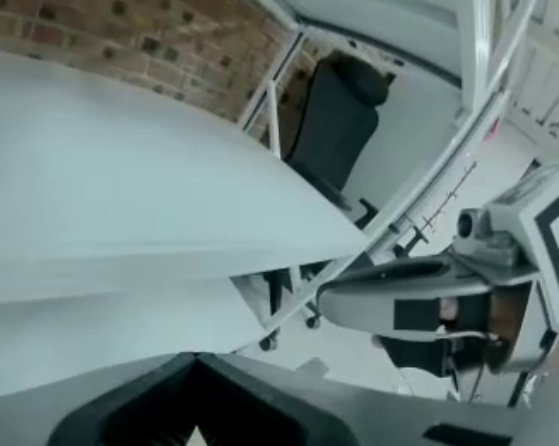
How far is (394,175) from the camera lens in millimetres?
1395

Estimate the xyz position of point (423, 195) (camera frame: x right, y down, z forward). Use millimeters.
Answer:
(759, -142, 1379)

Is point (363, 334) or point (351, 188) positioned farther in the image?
point (363, 334)

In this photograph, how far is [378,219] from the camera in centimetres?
67.0

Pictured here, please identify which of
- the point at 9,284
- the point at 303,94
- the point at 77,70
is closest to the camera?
the point at 9,284

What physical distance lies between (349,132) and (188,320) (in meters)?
1.056

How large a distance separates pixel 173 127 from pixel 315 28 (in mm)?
584

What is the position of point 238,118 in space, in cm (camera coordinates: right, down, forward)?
(-14.5, -41.5, 98.6)

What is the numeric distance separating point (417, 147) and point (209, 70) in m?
1.107

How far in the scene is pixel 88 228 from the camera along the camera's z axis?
15.2 cm

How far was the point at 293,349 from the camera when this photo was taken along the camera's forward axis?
1.137 m

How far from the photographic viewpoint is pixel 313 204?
0.598 metres

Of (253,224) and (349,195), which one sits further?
(349,195)

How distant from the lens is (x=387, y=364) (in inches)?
62.50

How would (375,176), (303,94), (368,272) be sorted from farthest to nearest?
(375,176), (303,94), (368,272)

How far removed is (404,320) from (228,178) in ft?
1.077

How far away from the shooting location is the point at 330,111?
1087 mm

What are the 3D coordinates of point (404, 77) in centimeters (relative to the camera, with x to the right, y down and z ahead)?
(73.1, -78.3, 137.1)

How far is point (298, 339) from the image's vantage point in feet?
3.987

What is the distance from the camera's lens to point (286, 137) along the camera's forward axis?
123.6 centimetres

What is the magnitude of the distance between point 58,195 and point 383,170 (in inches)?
58.24

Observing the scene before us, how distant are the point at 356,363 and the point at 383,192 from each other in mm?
925
